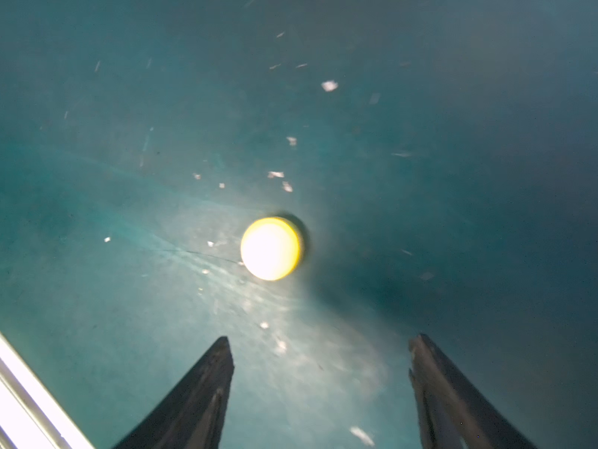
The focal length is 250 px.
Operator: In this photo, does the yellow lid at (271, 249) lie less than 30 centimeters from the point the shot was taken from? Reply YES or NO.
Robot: YES.
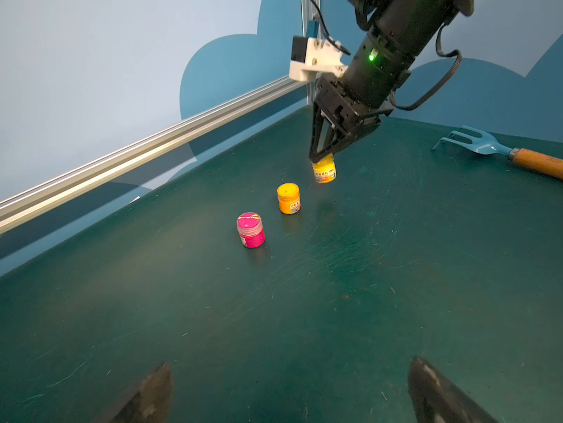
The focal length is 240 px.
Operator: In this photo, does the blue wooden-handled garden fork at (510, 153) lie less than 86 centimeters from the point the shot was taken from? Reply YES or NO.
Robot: YES.
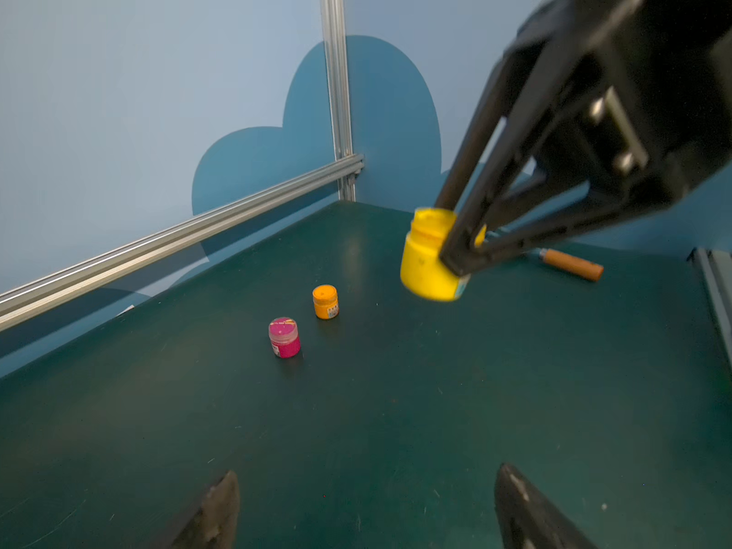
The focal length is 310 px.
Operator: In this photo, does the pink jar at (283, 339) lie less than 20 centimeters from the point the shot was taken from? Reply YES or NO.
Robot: NO.
